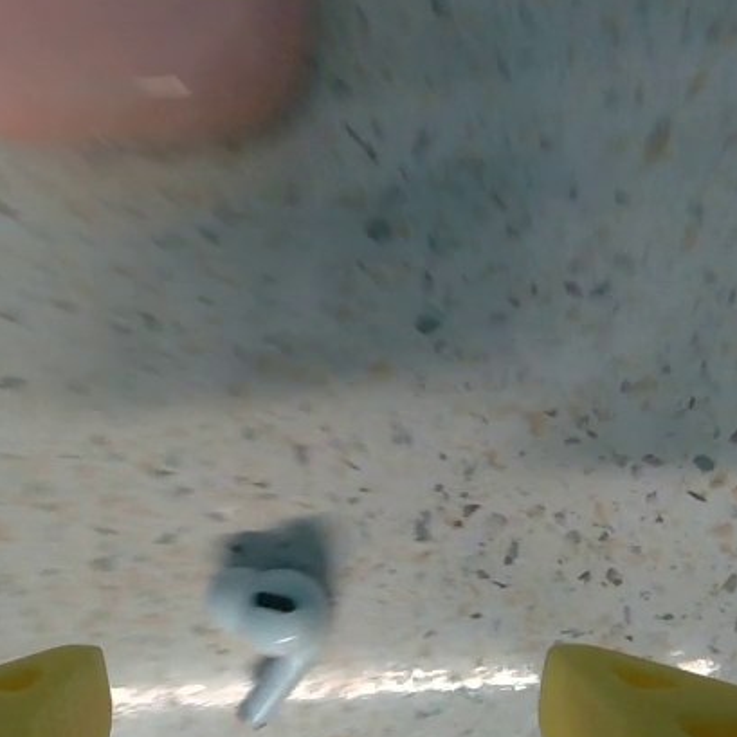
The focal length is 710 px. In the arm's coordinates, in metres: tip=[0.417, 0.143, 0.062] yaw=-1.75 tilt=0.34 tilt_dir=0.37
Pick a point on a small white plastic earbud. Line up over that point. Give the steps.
Small white plastic earbud: at (271, 608)
Spot straight below the gripper: (359, 571)
Offset right in the picture ≈ -0.014 m
Offset up in the picture ≈ -0.002 m
Picture right, in the arm's axes = (cos(yaw), sin(yaw)) = (cos(-1.75), sin(-1.75)) = (-0.178, -0.984)
Picture up, in the arm's axes = (-sin(yaw), cos(yaw)) = (0.984, -0.178)
Move = offset right × picture right + offset up × picture up = -0.014 × (-0.178, -0.984) + (-0.002) × (0.984, -0.178) = (0.001, 0.014) m
Goal = tip + move = (0.417, 0.143) + (0.001, 0.014) = (0.418, 0.157) m
Distance to move = √(0.001² + 0.014²) = 0.014 m
Lined up before moving (within 0.02 m)? 0.014 < 0.02, so yes
